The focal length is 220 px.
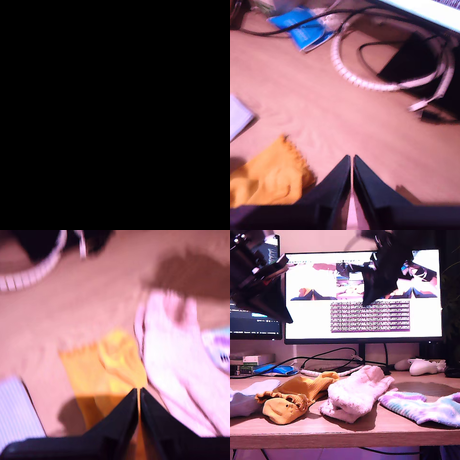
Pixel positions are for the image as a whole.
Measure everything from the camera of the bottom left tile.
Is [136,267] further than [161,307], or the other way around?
[136,267]

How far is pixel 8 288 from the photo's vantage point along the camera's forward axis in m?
0.376

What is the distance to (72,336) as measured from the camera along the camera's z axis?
0.330 m

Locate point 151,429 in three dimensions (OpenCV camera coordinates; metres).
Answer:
(0.015, 0.035, 0.089)

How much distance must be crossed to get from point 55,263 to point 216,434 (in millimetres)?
379

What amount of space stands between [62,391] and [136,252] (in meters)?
0.305

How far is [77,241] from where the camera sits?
17.17 inches

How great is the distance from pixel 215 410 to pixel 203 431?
0.032 m

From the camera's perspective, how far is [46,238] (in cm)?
43.5

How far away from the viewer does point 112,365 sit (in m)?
0.270

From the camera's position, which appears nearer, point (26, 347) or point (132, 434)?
point (132, 434)

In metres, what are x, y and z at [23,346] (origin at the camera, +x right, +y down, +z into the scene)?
(-0.130, 0.002, 0.322)

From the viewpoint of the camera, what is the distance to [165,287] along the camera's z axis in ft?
1.246

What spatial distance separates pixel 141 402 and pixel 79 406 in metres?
0.180

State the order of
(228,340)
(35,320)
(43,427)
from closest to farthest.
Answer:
1. (43,427)
2. (228,340)
3. (35,320)

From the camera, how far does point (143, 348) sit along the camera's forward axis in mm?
315

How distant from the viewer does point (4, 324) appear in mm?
344
